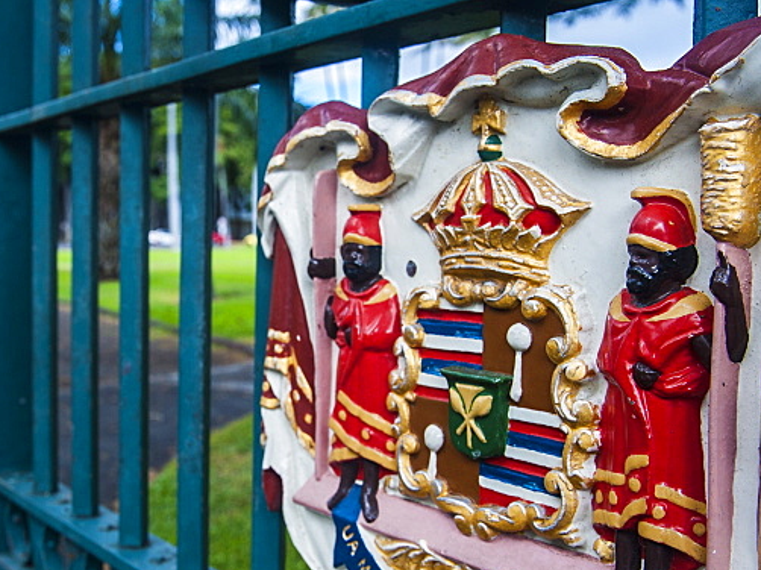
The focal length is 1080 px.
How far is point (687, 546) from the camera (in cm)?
86.8
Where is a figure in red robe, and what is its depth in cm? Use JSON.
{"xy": [657, 405], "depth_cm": 87.6}
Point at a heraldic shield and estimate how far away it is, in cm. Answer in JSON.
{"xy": [619, 379], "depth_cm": 88.6}
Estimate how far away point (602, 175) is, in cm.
90.4
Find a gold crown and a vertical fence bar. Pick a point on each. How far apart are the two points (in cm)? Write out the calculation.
Gold crown: at (499, 219), depth ≈ 95.6 cm
Vertical fence bar: at (272, 134), depth ≈ 129.8 cm
Difference across the image ≈ 23.4 cm
Depth difference = 129.8 − 95.6 = 34.2 cm
Straight-line distance = √(difference across the image² + depth difference²) = √(23.4² + 34.2²) = 41.4 cm
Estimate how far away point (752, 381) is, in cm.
83.4
